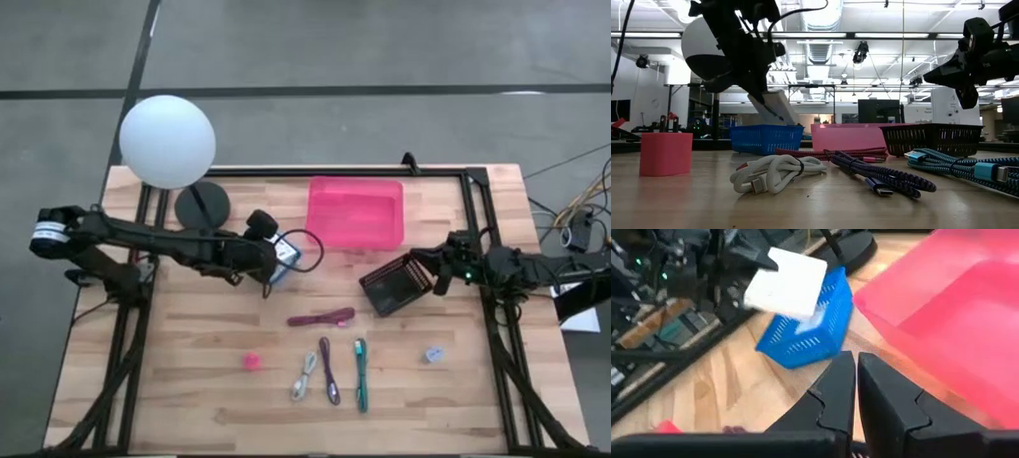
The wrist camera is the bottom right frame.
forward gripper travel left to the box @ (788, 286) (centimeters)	30.9
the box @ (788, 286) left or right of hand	left
